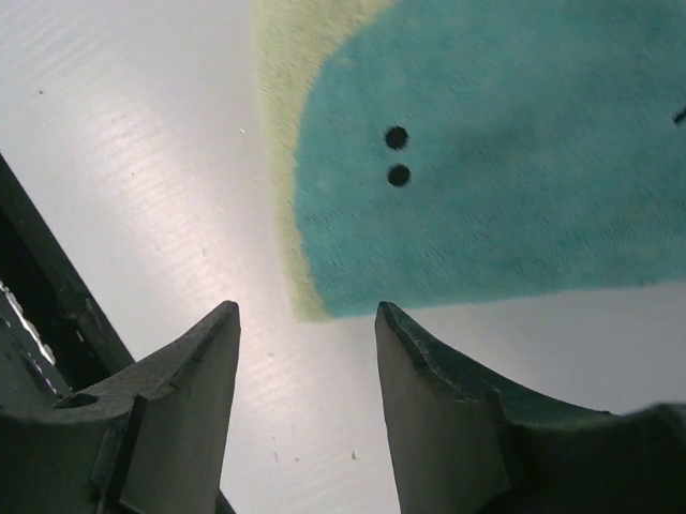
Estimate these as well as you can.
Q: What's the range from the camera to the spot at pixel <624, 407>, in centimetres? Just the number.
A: 20.8
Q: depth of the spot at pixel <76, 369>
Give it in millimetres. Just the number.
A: 212
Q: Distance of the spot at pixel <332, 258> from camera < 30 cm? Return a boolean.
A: True
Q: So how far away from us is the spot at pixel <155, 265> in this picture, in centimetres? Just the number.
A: 20.0
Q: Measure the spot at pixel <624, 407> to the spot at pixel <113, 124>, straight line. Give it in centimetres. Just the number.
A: 25.1
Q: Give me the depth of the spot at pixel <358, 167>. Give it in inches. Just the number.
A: 7.1
